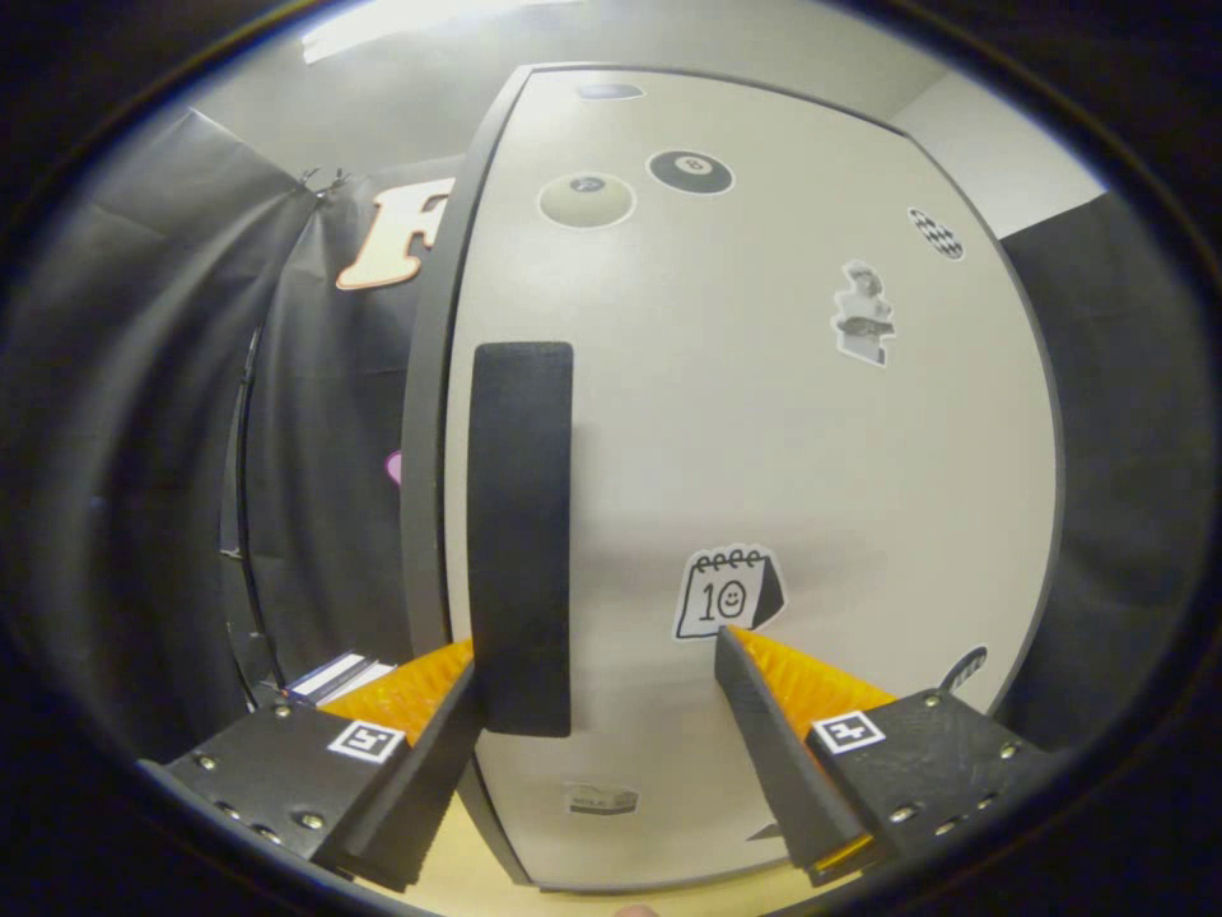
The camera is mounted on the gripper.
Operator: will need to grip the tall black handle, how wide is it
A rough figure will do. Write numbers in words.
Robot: Three centimetres
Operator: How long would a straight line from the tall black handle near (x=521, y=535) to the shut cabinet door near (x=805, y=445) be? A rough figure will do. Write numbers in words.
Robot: Twelve centimetres
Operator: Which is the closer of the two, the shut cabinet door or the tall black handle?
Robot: The tall black handle
